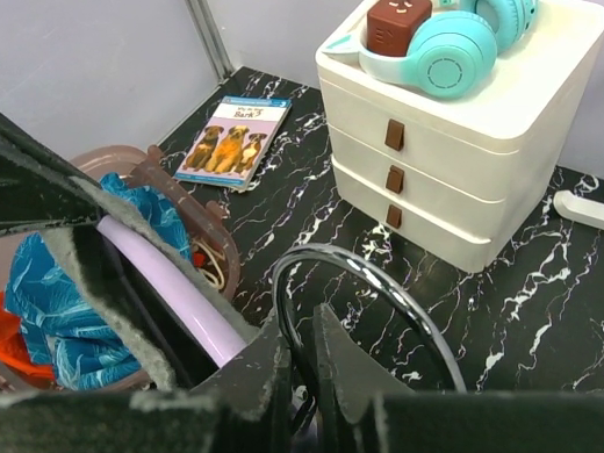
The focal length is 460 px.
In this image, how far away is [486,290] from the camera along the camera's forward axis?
61.1cm

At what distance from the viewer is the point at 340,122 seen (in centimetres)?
61.0

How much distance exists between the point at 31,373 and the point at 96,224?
18.21 inches

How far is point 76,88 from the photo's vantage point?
81.3 cm

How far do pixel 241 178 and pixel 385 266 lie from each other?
0.305m

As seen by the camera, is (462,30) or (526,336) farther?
(526,336)

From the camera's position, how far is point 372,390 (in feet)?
0.252

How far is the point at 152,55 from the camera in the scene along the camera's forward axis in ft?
2.972

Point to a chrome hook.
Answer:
(398, 304)

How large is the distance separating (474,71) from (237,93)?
2.039ft

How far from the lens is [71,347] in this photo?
56.1 centimetres

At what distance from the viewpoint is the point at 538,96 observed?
44.9 centimetres

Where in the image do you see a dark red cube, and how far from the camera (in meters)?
[398,20], 0.498 meters

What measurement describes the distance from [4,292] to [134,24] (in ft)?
1.706

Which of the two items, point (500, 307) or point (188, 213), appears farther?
point (188, 213)

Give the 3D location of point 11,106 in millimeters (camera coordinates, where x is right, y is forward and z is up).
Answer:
(-465, 740, 192)

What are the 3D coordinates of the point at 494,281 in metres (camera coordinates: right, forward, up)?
(0.265, 0.617, -0.076)

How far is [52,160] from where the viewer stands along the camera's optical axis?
8.28 inches

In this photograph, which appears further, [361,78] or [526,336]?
[526,336]
